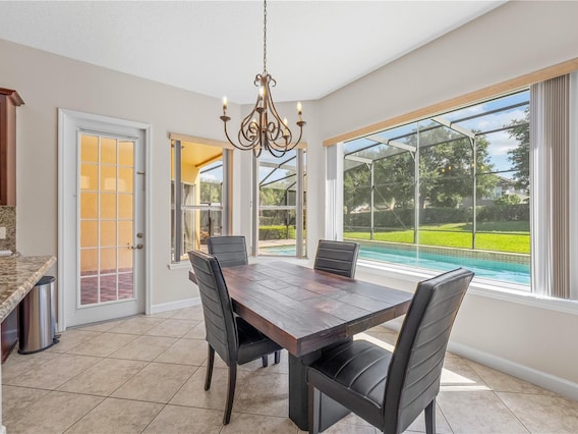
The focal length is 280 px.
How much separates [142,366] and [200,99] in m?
3.33

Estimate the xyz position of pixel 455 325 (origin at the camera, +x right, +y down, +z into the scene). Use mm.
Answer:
(1555, 1011, 2555)

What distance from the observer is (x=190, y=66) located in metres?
3.26

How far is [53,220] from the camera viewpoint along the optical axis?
3017 mm

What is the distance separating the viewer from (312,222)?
13.5ft

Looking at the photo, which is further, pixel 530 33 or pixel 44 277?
pixel 44 277

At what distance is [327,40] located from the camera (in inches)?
107

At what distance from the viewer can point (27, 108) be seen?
9.48ft

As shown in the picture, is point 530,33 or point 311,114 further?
point 311,114

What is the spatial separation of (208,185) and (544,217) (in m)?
3.83

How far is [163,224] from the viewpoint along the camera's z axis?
368 cm

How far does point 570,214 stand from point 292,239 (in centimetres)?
311

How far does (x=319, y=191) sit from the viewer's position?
409cm

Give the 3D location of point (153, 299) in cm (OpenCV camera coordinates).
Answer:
(-173, 105, 361)

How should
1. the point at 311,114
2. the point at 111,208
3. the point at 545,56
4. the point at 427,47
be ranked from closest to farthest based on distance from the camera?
the point at 545,56
the point at 427,47
the point at 111,208
the point at 311,114

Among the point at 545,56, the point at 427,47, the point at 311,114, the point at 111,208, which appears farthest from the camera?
the point at 311,114

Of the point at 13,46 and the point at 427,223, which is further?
the point at 427,223

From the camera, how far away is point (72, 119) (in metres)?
3.17

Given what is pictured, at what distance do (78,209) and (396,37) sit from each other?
12.5 ft

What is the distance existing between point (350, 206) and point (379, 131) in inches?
45.3

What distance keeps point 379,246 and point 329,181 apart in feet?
4.29

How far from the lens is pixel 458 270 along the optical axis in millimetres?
1224

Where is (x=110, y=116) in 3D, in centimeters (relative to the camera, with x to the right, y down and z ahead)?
(-208, -117, 331)
